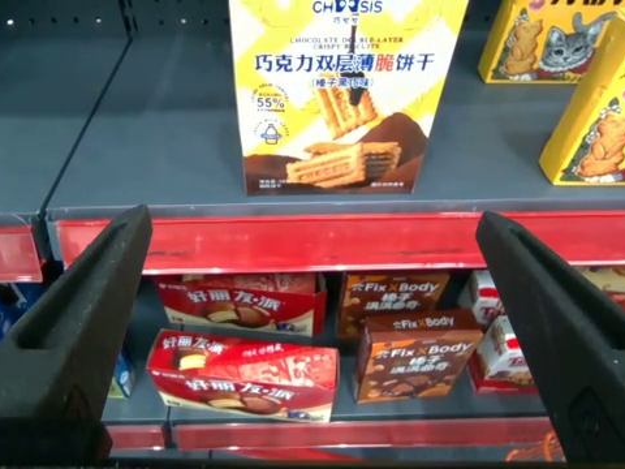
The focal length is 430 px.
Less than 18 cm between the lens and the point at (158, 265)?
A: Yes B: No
B
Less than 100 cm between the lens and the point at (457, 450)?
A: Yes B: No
A
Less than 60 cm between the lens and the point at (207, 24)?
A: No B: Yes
B
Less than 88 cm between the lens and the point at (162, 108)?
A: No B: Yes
B
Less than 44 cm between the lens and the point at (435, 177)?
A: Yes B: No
A
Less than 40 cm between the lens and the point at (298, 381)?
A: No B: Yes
A
